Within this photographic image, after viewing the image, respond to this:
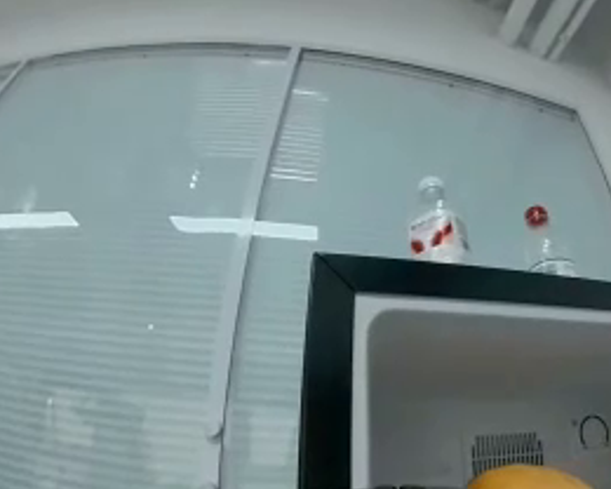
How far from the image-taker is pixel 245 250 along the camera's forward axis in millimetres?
779

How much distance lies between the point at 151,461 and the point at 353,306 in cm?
61.4

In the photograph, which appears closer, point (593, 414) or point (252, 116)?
point (593, 414)

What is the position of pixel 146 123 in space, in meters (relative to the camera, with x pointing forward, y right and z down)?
(1.019, -0.454, -0.348)

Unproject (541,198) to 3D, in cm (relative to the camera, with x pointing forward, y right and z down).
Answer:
(87.8, 66.1, -15.7)

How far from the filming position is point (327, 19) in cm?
133.1

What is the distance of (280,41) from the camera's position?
3.973ft

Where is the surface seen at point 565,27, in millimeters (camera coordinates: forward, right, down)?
(1174, 1018, -991)

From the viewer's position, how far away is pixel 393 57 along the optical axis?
1174mm

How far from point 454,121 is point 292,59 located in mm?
561

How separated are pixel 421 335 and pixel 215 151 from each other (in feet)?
2.85

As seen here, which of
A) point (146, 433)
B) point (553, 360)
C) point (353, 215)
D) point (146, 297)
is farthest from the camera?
point (353, 215)

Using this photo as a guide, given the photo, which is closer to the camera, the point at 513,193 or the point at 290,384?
the point at 290,384

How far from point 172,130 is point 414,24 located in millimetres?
1045

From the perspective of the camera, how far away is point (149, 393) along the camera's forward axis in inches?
24.74

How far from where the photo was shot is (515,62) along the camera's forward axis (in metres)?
1.26

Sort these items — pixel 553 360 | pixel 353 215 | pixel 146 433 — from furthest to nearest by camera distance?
pixel 353 215
pixel 146 433
pixel 553 360

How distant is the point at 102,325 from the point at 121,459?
0.27 m

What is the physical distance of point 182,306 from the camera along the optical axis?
2.357ft

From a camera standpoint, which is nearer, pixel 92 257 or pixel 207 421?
pixel 207 421

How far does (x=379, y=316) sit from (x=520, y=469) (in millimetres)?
133

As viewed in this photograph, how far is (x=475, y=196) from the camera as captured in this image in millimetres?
871

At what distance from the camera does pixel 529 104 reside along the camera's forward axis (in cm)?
112.7
